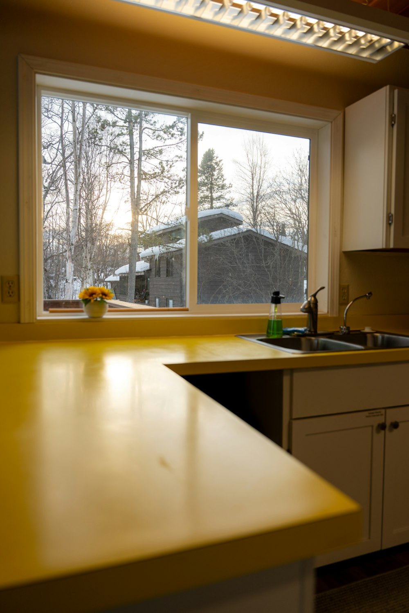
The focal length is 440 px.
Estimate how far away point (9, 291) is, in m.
1.932
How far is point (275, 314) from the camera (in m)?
2.236
